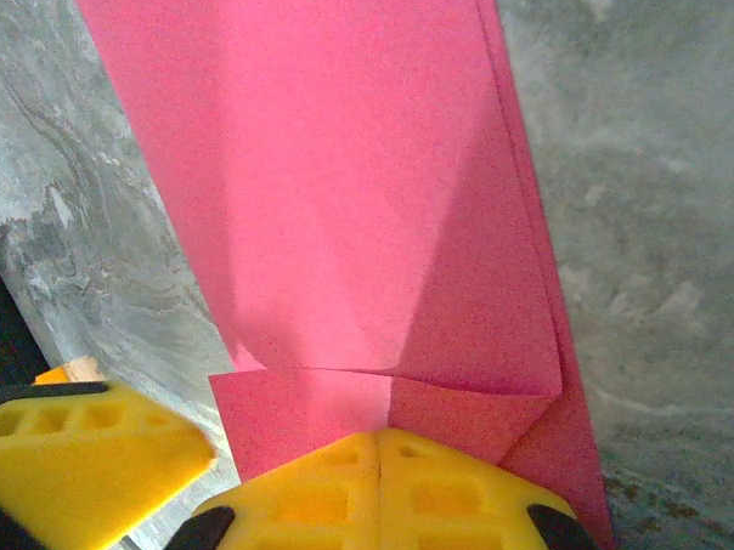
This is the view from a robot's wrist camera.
lens-to-surface at (112, 417) distance	14.1 cm
more remote of the surface at (29, 271) and the surface at (608, 66)	the surface at (29, 271)
camera depth of the surface at (68, 430)	13.0 cm
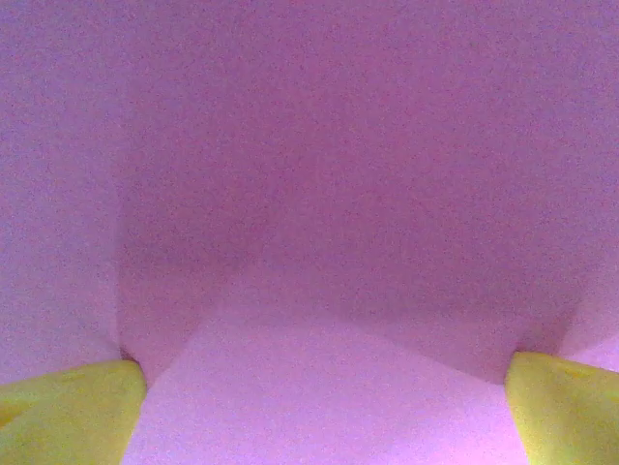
lens-to-surface at (277, 82) distance	5.9 cm
camera depth of the surface at (179, 292)	7.9 cm
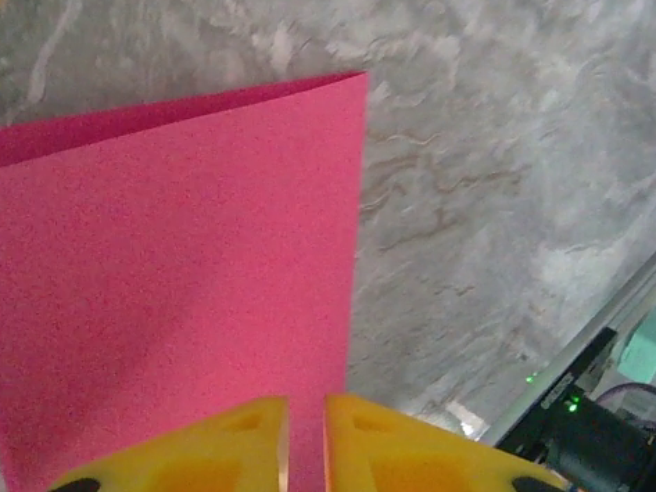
lens-to-surface at (502, 290) distance	26.1 cm
camera depth of the surface at (104, 71)	8.6 cm
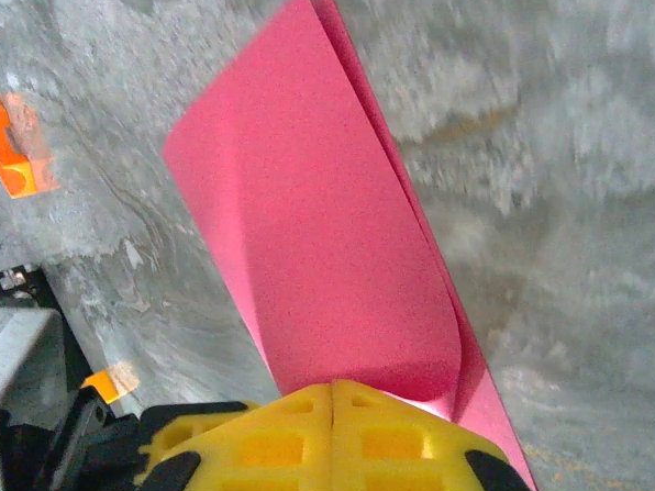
lens-to-surface at (190, 144) distance	15.5 cm
camera depth of the surface at (496, 193)	8.1 cm
